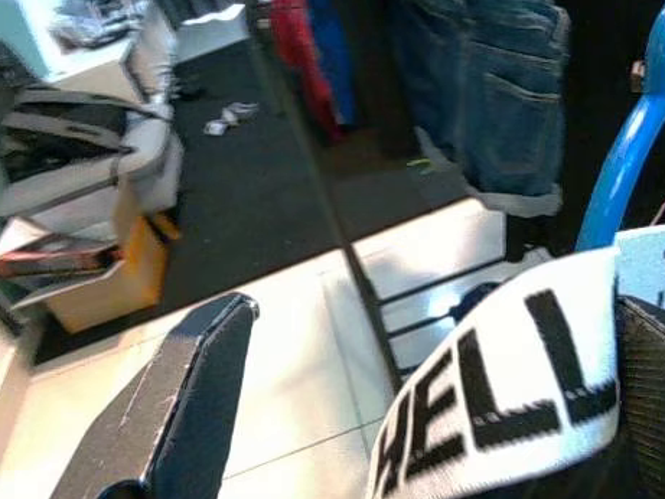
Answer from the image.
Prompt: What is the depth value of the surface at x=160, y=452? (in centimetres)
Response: 7.0 cm

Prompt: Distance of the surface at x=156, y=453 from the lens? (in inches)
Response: 2.7 in

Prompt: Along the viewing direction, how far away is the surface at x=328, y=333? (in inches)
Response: 45.4 in

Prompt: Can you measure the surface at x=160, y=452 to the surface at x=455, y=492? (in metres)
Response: 0.057 m

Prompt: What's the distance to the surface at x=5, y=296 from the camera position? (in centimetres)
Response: 124.0 cm

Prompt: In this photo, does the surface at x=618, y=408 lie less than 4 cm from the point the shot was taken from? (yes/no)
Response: no

